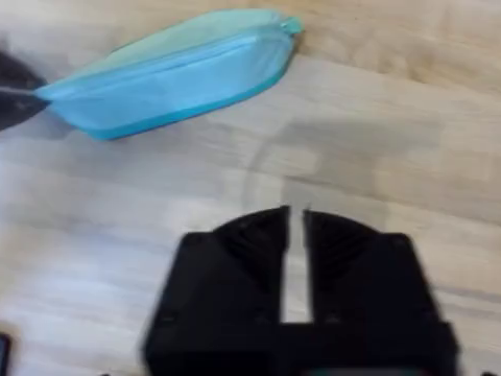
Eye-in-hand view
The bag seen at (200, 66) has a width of 82 millimeters.
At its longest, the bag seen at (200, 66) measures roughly 242 millimeters.
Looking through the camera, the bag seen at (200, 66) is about 327 millimeters away.
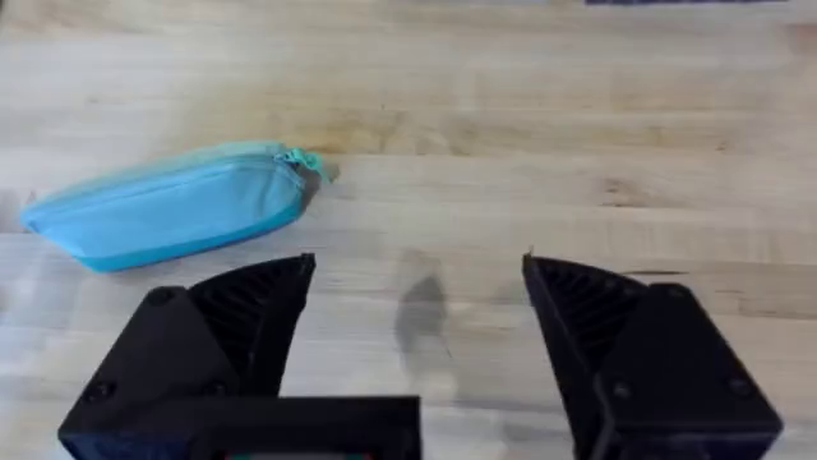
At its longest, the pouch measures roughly 238 millimeters.
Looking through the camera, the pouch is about 382 millimeters away.
